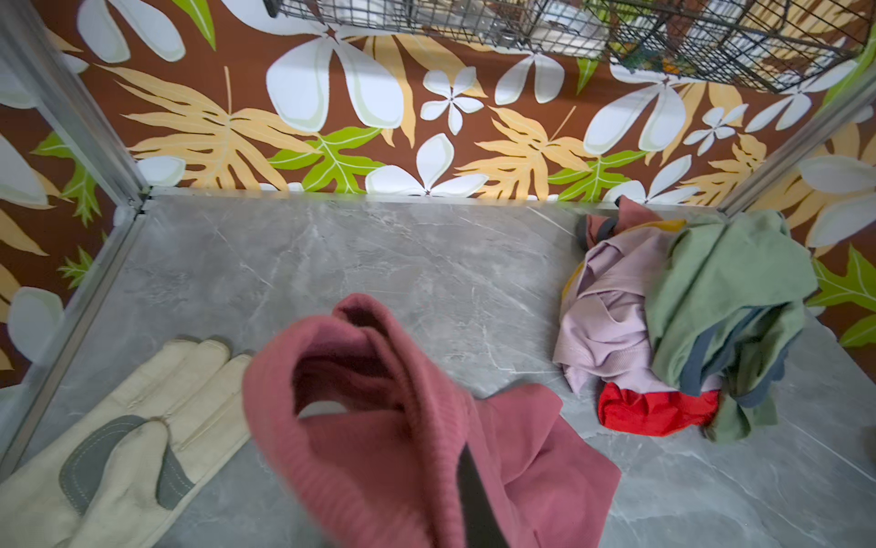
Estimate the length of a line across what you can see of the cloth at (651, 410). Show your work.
True size ≈ 14.5 cm
Opposite edges: (598, 407), (714, 415)
Size in pixels = √((714 - 598)² + (415 - 407)²) = 116 px
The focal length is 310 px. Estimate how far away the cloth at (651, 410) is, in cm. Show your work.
Distance = focal length · true size / size in pixels = 310 · 14.5 / 116 = 38.8 cm
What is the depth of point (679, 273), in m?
0.34
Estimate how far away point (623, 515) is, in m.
0.33
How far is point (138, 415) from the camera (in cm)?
30.0
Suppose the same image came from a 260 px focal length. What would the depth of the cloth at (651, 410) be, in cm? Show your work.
Distance = focal length · true size / size in pixels = 260 · 14.5 / 116 = 32.5 cm
